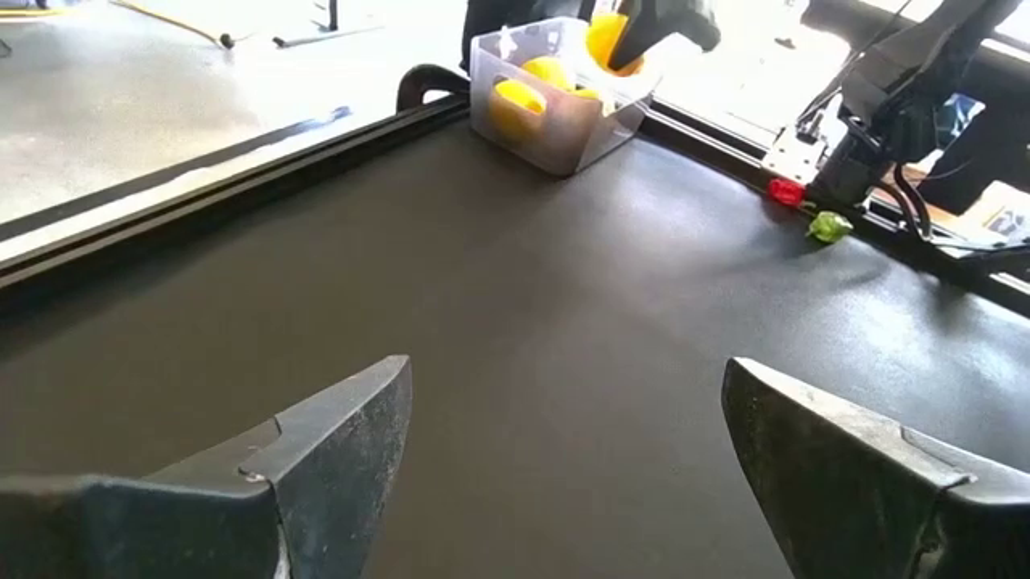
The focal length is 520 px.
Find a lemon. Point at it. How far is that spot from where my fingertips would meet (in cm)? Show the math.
Where the fingertips would meet: at (568, 385), depth ≈ 11.0 cm
Lemon: at (517, 102), depth ≈ 46.6 cm
Forward = object depth - fingertip depth = 46.6 - 11.0 = 35.6 cm
Right of the fingertips ≈ -1.2 cm
Down from the fingertips ≈ -19.1 cm
Distance = √(forward² + right² + down²) = √(35.6² + (-1.2)² + (-19.1)²) = 40.4 cm
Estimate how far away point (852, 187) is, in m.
0.525
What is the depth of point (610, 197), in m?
0.487
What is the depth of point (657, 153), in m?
0.574
